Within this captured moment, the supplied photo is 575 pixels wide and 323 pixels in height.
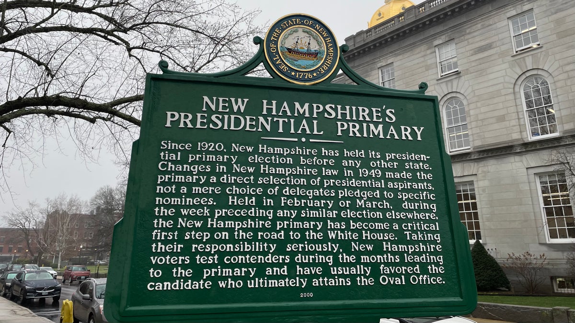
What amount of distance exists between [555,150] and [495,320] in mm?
9760

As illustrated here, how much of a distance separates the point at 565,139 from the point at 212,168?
18.2 metres

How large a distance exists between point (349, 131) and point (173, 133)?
160 centimetres

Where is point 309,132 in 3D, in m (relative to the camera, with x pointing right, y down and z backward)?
(0.20, -0.27, -3.22)

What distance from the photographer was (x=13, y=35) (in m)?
7.45

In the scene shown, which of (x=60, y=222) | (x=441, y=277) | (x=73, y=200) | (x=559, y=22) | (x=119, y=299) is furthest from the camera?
(x=73, y=200)

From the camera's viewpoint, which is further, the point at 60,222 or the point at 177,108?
the point at 60,222

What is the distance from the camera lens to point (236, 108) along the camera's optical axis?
10.4 feet

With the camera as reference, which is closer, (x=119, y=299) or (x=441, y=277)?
(x=119, y=299)

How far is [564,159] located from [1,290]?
3443 cm

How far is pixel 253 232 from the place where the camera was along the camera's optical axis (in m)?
2.77

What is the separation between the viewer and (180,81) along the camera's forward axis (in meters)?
3.16

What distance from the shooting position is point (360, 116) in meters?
3.38

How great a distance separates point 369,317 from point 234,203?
138 cm

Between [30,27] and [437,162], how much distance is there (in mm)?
8764

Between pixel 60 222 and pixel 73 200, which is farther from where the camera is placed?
pixel 73 200

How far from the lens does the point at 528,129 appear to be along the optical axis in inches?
664

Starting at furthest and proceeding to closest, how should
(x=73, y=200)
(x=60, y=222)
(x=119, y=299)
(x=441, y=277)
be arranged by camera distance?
(x=73, y=200) → (x=60, y=222) → (x=441, y=277) → (x=119, y=299)

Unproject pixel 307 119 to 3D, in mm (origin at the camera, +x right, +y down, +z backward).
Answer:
(192, -399, -3277)

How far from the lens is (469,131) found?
61.2 ft

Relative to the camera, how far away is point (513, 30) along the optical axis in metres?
17.9

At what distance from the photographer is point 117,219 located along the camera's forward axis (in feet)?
157

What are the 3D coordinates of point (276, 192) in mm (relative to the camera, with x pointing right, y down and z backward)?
(-92, 265, -2951)
